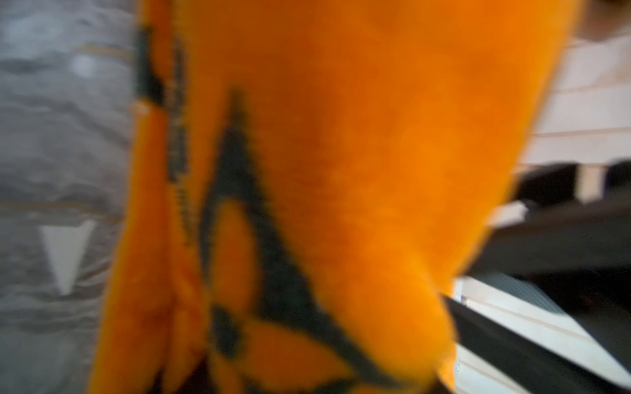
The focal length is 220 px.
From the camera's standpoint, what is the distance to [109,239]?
0.062m

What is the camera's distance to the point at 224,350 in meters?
0.043

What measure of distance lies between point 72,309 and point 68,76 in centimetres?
5.6

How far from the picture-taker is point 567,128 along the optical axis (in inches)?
13.84

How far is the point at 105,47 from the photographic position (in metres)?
0.056

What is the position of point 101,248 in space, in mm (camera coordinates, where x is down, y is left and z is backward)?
(13, 58, -61)

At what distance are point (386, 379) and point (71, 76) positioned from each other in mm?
95

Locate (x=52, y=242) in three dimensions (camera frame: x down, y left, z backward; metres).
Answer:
(0.010, 0.065, -0.055)

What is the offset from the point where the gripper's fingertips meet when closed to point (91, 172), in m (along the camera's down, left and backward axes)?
(-0.057, 0.058, 0.038)

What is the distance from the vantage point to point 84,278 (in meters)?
0.059

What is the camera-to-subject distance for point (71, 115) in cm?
5.4

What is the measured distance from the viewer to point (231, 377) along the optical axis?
0.042 meters

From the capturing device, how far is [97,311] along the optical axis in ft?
0.203

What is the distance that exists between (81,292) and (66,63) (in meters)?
0.054

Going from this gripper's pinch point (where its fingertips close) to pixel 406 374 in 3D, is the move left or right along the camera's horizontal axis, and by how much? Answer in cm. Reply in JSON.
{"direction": "right", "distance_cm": 1.9}

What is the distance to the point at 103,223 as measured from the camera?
6.0cm

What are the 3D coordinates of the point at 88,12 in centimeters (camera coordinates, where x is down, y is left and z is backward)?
(-4.2, 5.4, -5.3)

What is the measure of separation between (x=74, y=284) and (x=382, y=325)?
0.257 feet

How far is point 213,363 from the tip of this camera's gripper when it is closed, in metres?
0.058
